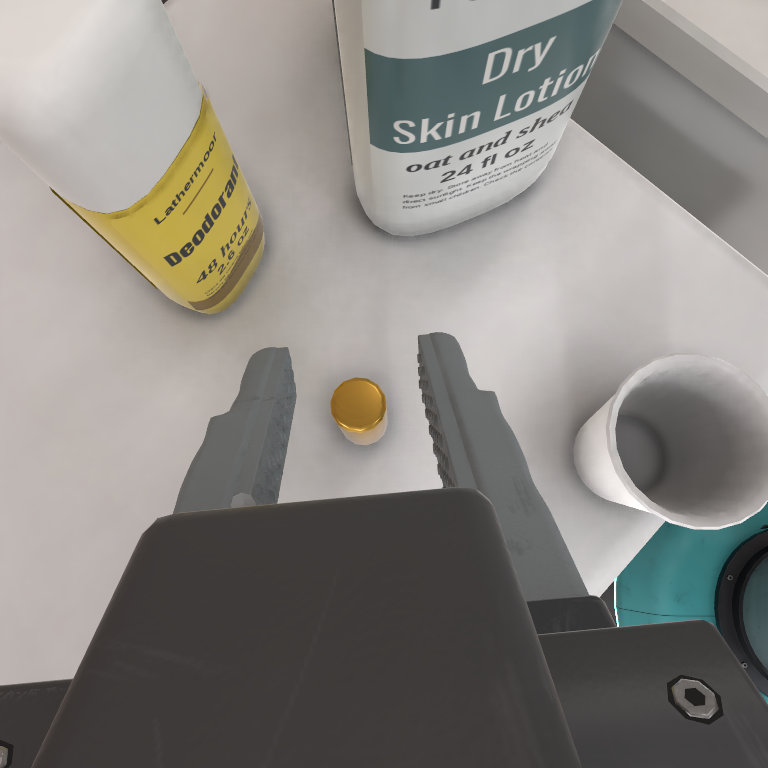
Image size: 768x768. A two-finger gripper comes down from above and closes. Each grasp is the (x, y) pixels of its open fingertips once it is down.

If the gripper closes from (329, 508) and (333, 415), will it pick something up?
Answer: No

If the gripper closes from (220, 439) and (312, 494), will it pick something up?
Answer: No

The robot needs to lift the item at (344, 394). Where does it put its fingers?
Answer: [[313, 435], [413, 402]]

